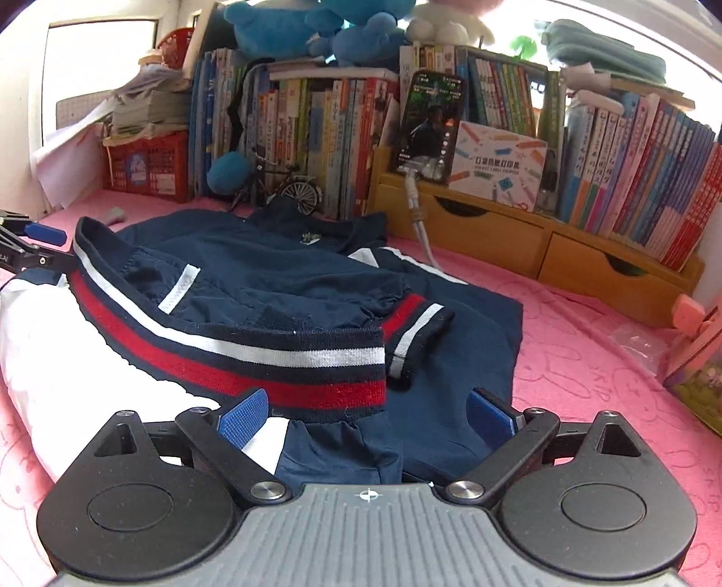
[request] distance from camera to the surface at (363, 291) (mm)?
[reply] The camera is 286 millimetres from the surface at (363, 291).
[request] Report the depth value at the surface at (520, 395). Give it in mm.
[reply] Roughly 240 millimetres.
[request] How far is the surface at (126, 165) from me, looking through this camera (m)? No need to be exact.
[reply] About 0.57 metres from the camera.
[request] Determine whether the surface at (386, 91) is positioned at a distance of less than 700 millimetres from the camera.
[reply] yes
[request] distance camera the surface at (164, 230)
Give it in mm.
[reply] 358 millimetres or so.
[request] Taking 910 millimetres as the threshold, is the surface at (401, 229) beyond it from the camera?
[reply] no
